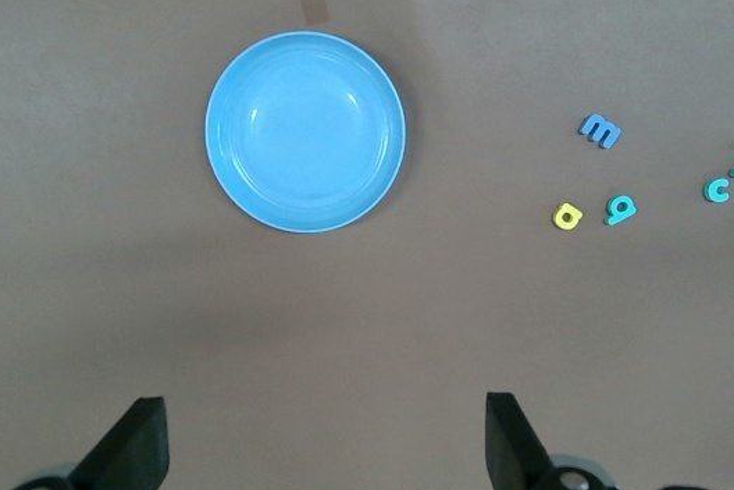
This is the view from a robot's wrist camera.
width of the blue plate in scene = 19.7 centimeters.
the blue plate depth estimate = 55.2 centimeters.
